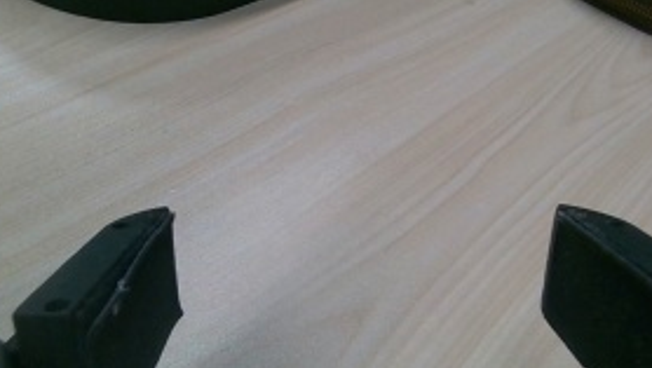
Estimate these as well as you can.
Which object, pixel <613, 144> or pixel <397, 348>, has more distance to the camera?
Pixel <613, 144> lies farther out.
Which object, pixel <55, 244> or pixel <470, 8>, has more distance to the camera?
Pixel <470, 8> lies farther out.
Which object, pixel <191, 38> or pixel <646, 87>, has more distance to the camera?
Pixel <646, 87> lies farther out.
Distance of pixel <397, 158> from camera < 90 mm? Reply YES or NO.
NO
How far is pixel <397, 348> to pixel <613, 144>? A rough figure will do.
They're about 144 mm apart.
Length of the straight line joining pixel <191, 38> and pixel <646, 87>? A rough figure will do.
About 218 mm apart.
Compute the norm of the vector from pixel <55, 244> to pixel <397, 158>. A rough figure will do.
Estimated: 119 mm.
